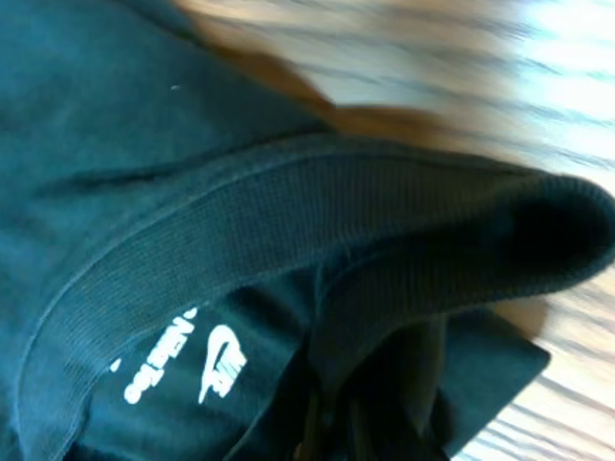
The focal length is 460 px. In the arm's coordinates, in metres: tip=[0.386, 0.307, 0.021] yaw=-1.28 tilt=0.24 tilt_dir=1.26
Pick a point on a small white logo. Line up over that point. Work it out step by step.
Small white logo: pixel (224, 367)
Going straight down, the gripper lands at: (350, 311)
Offset right in the picture ≈ -0.033 m
Offset up in the picture ≈ -0.017 m
Picture right, in the arm's axes = (cos(yaw), sin(yaw)) = (cos(-1.28), sin(-1.28)) = (0.287, -0.958)
Picture up, in the arm's axes = (-sin(yaw), cos(yaw)) = (0.958, 0.287)
Move = offset right · picture right + offset up · picture up = -0.033 · (0.287, -0.958) + (-0.017) · (0.958, 0.287) = (-0.026, 0.027) m
Target = tip + move = (0.386, 0.307) + (-0.026, 0.027) = (0.360, 0.334) m
Length of the move = √((-0.026)² + 0.027²) = 0.037 m
Already lined up (within 0.02 m)? 0.037 ≥ 0.02, so no
